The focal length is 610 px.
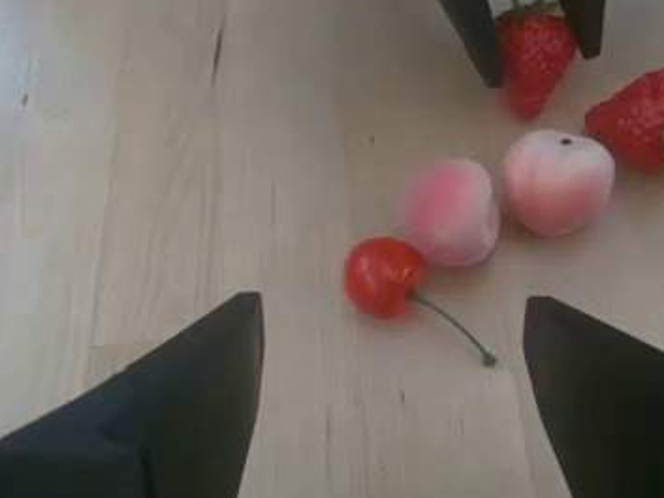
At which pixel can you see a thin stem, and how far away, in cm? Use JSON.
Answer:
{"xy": [454, 324], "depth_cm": 18.9}

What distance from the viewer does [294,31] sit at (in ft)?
0.83

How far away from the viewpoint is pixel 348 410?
0.19 meters

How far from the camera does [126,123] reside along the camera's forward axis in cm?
25.1

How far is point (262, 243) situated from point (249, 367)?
0.13 m

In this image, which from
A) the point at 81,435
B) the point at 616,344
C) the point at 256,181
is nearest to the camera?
the point at 81,435

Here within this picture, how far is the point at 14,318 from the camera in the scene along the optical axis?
22.6cm

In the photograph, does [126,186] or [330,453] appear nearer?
[330,453]

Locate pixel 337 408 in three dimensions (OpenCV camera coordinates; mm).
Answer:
(2, 50, 192)

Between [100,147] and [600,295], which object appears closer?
[600,295]

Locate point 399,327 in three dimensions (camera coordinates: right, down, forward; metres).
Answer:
(0.022, 0.025, 0.198)

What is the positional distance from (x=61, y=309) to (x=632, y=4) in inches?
9.60

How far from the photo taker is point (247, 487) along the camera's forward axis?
18.9 cm

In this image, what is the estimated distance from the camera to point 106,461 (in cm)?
5.4

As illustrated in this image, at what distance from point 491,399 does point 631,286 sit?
0.186 feet

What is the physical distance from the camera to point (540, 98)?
8.28 inches

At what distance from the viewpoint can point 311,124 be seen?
234 millimetres

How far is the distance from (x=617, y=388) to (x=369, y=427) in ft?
0.39
